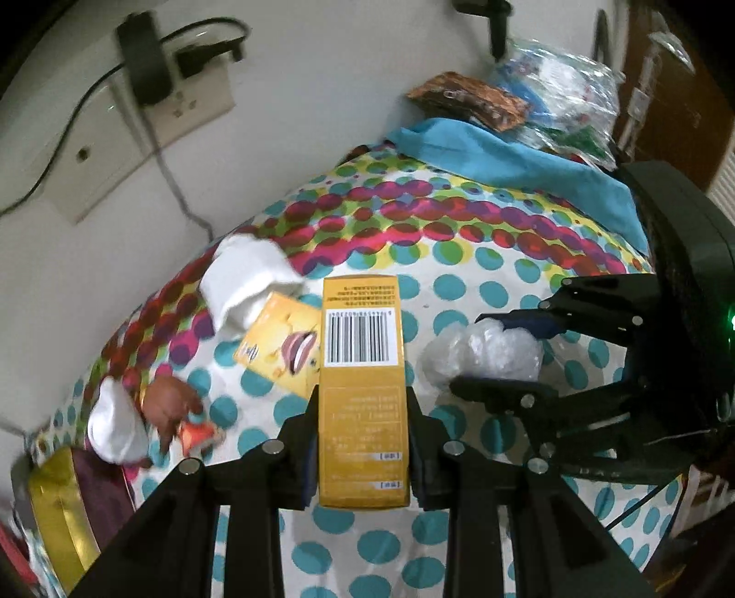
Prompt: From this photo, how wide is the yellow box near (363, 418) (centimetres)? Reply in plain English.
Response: The real width of the yellow box near (363, 418) is roughly 2.9 centimetres.

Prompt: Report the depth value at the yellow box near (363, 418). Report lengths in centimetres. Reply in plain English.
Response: From the look of it, the yellow box near (363, 418) is 8.8 centimetres from the camera.

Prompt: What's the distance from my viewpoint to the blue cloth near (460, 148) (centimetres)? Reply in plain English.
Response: The blue cloth near (460, 148) is at a depth of 24.6 centimetres.

